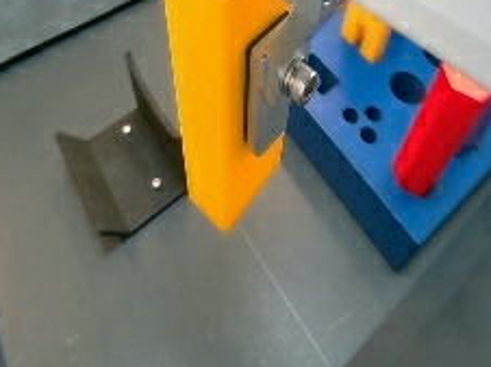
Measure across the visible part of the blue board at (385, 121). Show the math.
Physical size ~ 17.8 cm
Edge pixels: (328, 184), (436, 67)
Size in the image = sqrt((436 - 328)**2 + (184 - 67)**2) = 159 px
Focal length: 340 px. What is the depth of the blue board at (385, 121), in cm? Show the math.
Distance from the camera = focal length * physical size / size in the image = 340 * 17.8 / 159 = 38.1 cm
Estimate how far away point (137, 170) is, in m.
0.399
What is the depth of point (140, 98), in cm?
40.7
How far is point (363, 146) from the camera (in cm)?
36.1
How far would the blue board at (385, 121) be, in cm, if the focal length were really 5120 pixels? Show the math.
Distance from the camera = focal length * physical size / size in the image = 5120 * 17.8 / 159 = 573.2 cm
